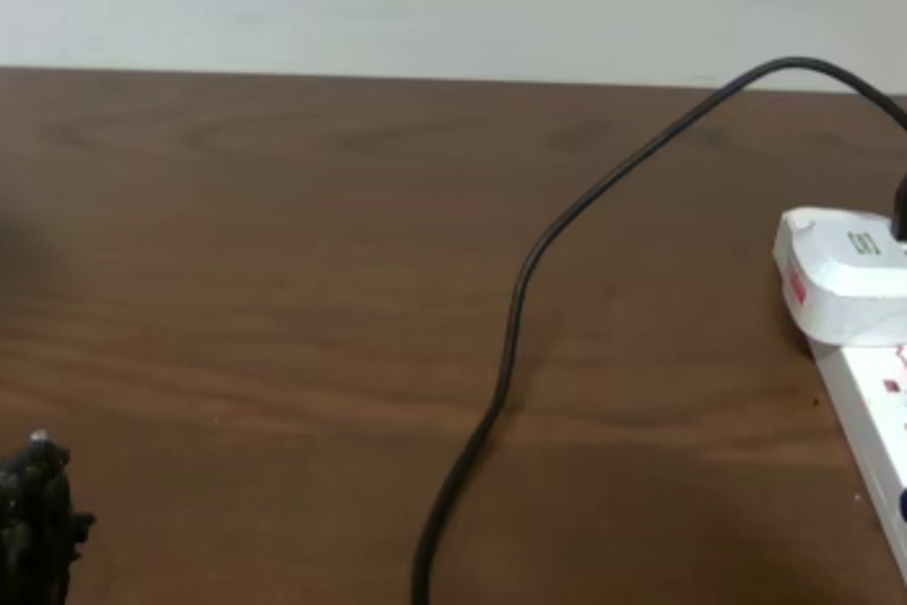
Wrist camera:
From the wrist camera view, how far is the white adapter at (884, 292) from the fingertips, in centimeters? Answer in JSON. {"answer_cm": 26.9}
